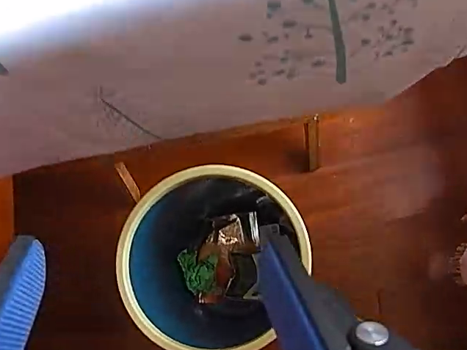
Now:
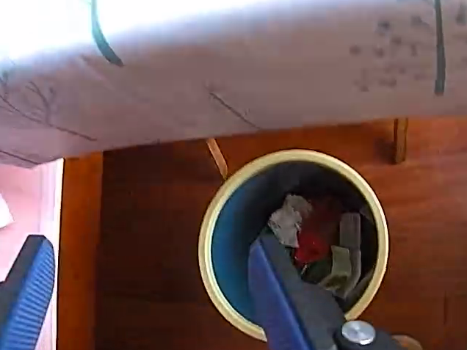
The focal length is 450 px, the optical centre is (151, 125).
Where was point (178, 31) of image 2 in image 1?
[59, 30]
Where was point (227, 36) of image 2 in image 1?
[110, 31]
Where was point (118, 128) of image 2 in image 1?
[15, 148]
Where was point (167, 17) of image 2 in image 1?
[48, 17]
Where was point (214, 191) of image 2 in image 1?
[127, 214]
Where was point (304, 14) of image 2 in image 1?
[187, 1]
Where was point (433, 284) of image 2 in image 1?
[364, 285]
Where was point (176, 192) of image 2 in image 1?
[91, 221]
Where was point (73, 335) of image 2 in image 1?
out of view
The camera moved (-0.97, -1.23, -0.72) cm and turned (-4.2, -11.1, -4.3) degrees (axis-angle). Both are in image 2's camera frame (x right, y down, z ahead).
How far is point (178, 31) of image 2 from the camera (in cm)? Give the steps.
Same point in image 1: (59, 30)
Lens distortion: small
Without the rotation = (59, 30) rotated by (4.2, 11.1, 4.3) degrees = (155, -6)
Shift in y = -6 - 31 = -37 px
Pixels from centre = -6 - 125 = -131 px
Depth = (focal length * move down - pixels from centre * move ahead) / shift = (450 * (-1.23) - (-131) * (-0.72)) / (-37) = (-553.5 - 94.32) / (-37) = -647.82 / (-37) = 17.5 cm
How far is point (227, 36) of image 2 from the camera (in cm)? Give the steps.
Same point in image 1: (110, 31)
Lens distortion: small
Without the rotation = (110, 31) rotated by (4.2, 11.1, 4.3) degrees = (206, -4)
Shift in y = -4 - 36 = -40 px
Pixels from centre = -4 - 125 = -129 px
Depth = (focal length * move down - pixels from centre * move ahead) / shift = (450 * (-1.23) - (-129) * (-0.72)) / (-40) = (-553.5 - 92.88) / (-40) = -646.38 / (-40) = 16.2 cm
